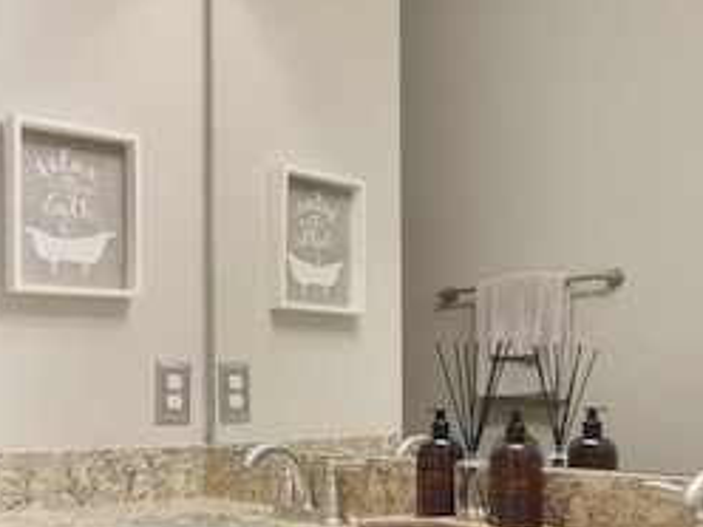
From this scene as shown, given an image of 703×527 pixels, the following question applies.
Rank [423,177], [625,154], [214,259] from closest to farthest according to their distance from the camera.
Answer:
[625,154]
[423,177]
[214,259]

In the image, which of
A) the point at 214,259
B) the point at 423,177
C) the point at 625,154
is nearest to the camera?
the point at 625,154

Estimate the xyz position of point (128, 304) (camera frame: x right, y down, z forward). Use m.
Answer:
(-0.44, 0.08, 1.89)

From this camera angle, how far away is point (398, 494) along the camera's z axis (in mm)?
1647

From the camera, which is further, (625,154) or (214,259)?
(214,259)

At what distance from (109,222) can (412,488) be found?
30.3 inches

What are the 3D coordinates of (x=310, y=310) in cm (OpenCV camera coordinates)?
(-8, 10, 192)

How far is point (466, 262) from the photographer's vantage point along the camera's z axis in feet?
5.29

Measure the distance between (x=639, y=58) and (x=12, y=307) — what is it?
1.10 metres

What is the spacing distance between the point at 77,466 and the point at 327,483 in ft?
1.54

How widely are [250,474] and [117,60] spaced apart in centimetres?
85

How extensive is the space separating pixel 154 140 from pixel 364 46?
45cm

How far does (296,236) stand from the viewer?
6.38 feet

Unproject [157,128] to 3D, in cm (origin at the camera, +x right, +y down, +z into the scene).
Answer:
(-40, -27, 197)

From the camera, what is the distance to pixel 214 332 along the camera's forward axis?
1995mm

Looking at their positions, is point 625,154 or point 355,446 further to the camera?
point 355,446

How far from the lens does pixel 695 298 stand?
1345 millimetres

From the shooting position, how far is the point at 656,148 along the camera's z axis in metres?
1.40

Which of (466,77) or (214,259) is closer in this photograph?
(466,77)

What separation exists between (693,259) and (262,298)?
35.1 inches

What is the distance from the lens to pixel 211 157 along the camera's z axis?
2.04 meters

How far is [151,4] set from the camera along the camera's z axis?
78.5 inches

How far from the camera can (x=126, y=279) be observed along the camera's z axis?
1864 mm
